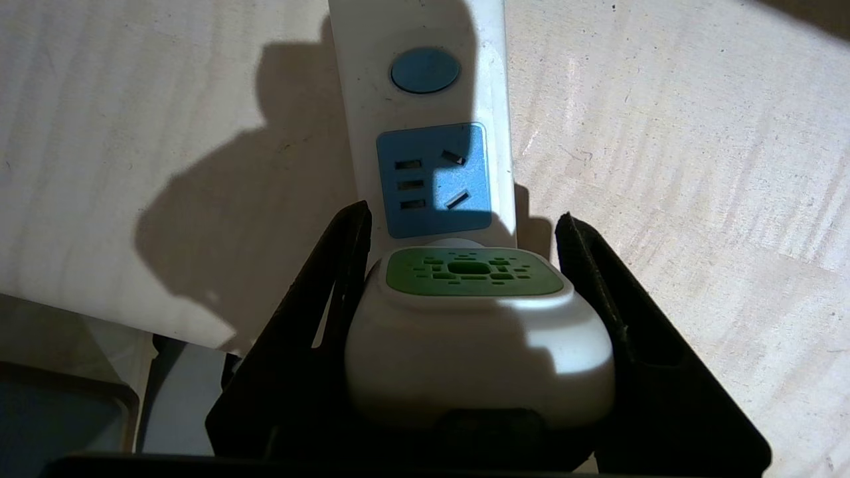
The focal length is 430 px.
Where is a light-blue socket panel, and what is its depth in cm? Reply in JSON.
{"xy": [433, 178], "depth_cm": 12.1}
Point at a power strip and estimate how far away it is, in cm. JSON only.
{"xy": [425, 119], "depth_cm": 12.0}
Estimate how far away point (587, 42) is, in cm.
13.8
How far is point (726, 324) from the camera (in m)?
0.17
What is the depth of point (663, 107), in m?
0.14
